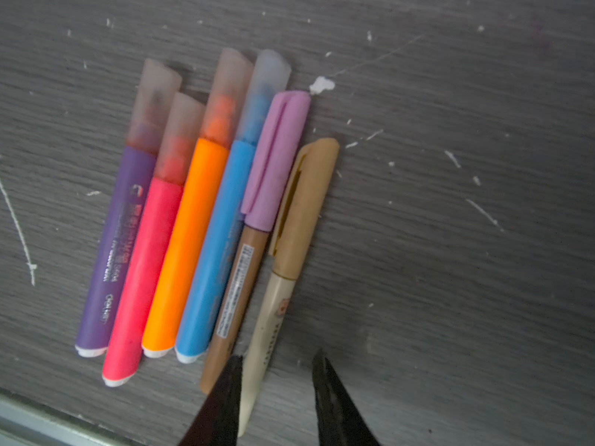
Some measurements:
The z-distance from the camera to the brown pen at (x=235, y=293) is 11.0 centimetres.
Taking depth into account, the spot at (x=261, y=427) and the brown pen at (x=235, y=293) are 7.1 centimetres apart.
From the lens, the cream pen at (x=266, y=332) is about 11.0 centimetres away.
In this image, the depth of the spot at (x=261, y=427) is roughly 12.6 centimetres.
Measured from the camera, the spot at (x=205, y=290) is 10.9 centimetres away.
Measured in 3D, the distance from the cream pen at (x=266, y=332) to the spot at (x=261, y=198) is 5.6 centimetres.
